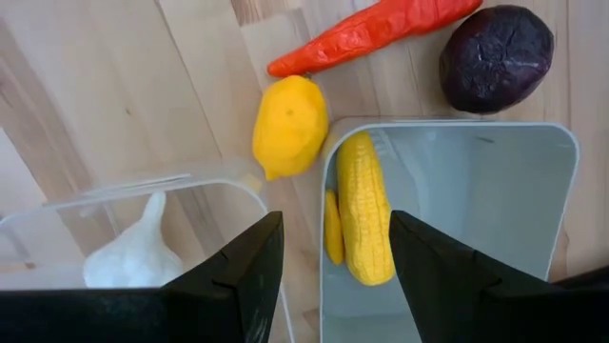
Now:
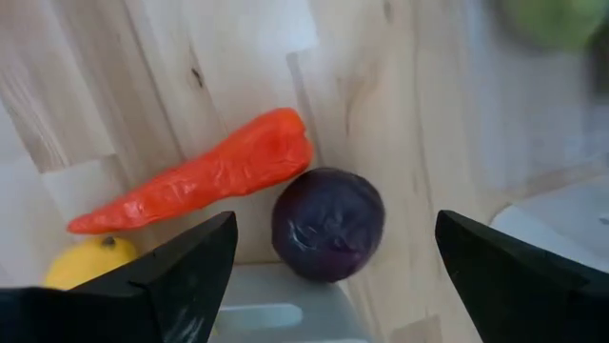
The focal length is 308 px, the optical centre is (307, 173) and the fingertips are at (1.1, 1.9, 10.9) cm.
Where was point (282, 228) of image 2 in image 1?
[464, 52]
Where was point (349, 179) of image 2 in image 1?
[524, 8]
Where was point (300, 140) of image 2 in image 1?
out of view
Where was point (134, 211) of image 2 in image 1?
[346, 41]
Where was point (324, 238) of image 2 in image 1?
[511, 50]
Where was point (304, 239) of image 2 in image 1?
[488, 56]
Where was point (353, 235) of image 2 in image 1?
[537, 45]
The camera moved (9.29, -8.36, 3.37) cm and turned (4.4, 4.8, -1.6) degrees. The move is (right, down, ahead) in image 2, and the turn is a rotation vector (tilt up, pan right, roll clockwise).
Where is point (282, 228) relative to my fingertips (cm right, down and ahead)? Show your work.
In image 1: (464, 52)
Lens distortion: small
With the camera's turn undone = (464, 52) rotated by (-4.4, -4.8, 1.6) degrees = (432, 86)
Parallax in x = 432 − 282 = 150 px
Pixels from centre = 432 − 307 = 125 px
Depth = (focal length × move right − pixels from centre × move ahead) / parallax = (308 × 9.29 − 125 × 3.37) / 150 = (2861.32 − 421.25) / 150 = 2440.07 / 150 = 16.3 cm
Right of the camera = (x − centre x) × depth / focal length = (282 − 307) × 16.3 / 308 = -1.3 cm
Down from the camera = (y − centre y) × depth / focal length = (228 − 173) × 16.3 / 308 = 2.9 cm
Offset = (right, down, depth) − fingertips = (-1.3, 2.9, 16.3) − (1.1, 1.9, 10.9) = (-2.4, 1.0, 5.4) cm
Between the fingers? no
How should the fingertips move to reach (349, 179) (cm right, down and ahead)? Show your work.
In image 1: (524, 8)
Lens distortion: small
With the camera's turn undone = (524, 8) rotated by (-4.4, -4.8, 1.6) degrees = (485, 50)
Parallax in x = 485 − 349 = 136 px
Pixels from centre = 485 − 307 = 178 px
Depth = (focal length × move right − pixels from centre × move ahead) / parallax = (308 × 9.29 − 178 × 3.37) / 136 = (2861.32 − 599.86) / 136 = 2261.46 / 136 = 16.6 cm
Right of the camera = (x − centre x) × depth / focal length = (349 − 307) × 16.6 / 308 = 2.3 cm
Down from the camera = (y − centre y) × depth / focal length = (179 − 173) × 16.6 / 308 = 0.3 cm
Offset = (right, down, depth) − fingertips = (2.3, 0.3, 16.6) − (1.1, 1.9, 10.9) = (1.2, -1.6, 5.7) cm
Between the fingers? no
